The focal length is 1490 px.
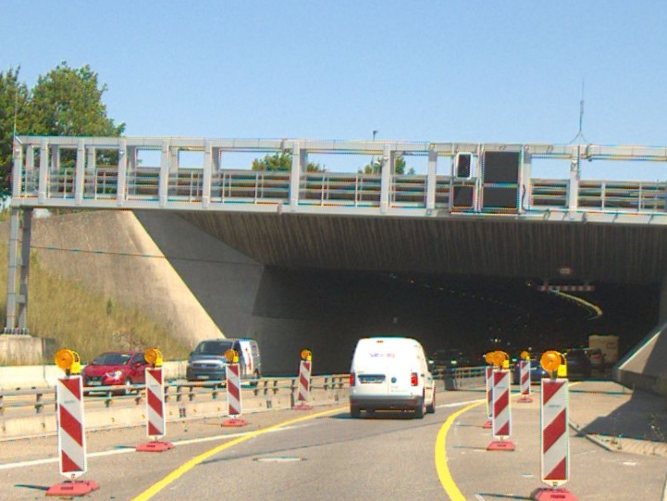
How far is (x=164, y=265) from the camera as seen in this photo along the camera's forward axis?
79204 millimetres

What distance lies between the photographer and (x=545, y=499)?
1569 centimetres

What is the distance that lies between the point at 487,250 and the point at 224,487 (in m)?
62.8

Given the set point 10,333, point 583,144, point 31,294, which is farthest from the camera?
point 31,294

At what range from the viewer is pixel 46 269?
73554 mm

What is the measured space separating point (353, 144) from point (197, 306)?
23.1 m

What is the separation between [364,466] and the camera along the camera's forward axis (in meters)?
20.3

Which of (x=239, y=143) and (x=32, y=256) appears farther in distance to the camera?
(x=32, y=256)

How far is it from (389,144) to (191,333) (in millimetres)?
23612

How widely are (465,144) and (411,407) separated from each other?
2477 cm

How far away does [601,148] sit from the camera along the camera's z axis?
56838 mm

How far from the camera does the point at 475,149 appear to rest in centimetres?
5776

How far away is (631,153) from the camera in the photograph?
56.6 metres

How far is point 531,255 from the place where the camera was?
7885 centimetres

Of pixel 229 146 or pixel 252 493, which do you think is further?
pixel 229 146

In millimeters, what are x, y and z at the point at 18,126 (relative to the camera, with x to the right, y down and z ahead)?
(-16097, -6048, 76202)

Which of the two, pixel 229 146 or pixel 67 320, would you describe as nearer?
pixel 229 146

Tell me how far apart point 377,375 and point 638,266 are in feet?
151

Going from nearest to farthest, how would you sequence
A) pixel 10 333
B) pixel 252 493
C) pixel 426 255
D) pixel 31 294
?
pixel 252 493 → pixel 10 333 → pixel 31 294 → pixel 426 255

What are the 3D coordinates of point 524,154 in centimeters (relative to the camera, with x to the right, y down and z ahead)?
(719, -344, 5696)

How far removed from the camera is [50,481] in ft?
57.4

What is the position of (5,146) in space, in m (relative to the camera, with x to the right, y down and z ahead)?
(-16.70, -5.02, 75.81)

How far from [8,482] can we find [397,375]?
57.9 ft
